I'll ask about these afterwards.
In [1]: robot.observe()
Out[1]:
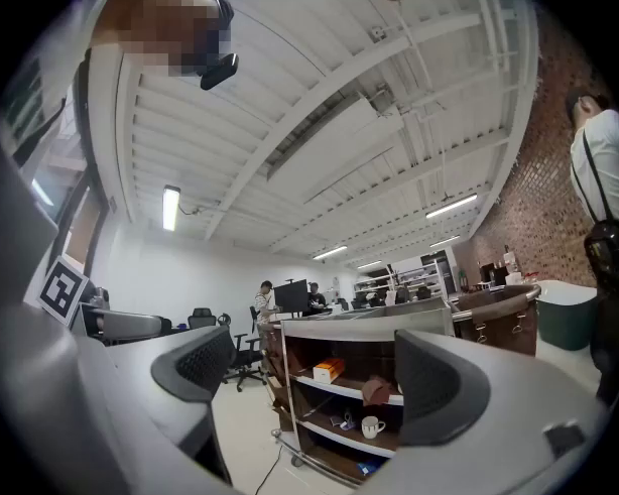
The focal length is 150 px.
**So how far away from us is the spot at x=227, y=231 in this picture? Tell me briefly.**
It's roughly 10.7 feet from the lens.

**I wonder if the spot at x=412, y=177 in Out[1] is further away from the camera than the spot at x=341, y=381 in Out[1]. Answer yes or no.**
yes

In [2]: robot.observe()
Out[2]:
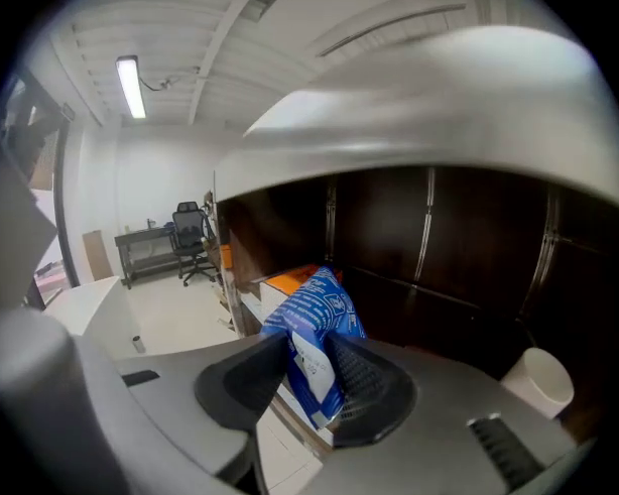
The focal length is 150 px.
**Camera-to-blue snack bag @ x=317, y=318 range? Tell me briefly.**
Close to 0.3 feet.

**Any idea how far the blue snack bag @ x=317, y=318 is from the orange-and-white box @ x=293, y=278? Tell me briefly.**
That's roughly 0.6 feet.

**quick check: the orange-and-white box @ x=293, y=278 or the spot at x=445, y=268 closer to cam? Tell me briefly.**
The orange-and-white box @ x=293, y=278 is closest.

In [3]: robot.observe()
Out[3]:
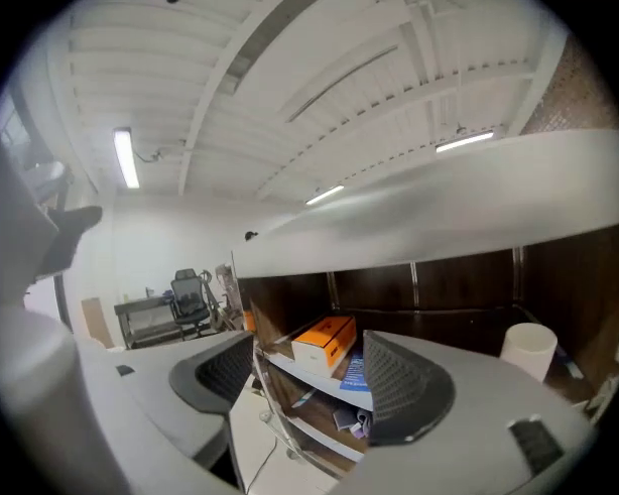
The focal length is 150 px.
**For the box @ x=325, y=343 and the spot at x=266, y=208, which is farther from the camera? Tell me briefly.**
The spot at x=266, y=208 is more distant.

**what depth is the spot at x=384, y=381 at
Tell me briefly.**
Approximately 0.2 feet.

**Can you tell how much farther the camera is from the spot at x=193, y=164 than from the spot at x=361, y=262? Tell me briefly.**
Depth difference is 6.2 feet.

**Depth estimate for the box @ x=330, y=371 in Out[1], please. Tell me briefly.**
I'd estimate 1.8 feet.

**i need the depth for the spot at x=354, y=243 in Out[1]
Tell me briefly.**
The depth is 15.3 feet.

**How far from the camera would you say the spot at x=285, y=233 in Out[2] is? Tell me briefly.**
I'd estimate 1.6 feet.

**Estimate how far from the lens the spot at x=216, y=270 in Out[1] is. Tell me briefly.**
It's about 10.4 feet away.

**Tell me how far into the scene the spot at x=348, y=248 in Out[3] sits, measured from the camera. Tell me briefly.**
It's roughly 0.5 feet from the lens.

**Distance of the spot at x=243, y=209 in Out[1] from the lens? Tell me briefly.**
8.7 feet.

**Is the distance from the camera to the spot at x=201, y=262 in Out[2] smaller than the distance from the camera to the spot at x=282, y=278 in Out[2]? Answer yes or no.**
no

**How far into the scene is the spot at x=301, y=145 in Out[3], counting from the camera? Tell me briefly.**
The depth is 7.9 feet.

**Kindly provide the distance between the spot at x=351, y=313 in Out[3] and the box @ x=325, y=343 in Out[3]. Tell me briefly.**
Around 1.2 feet.

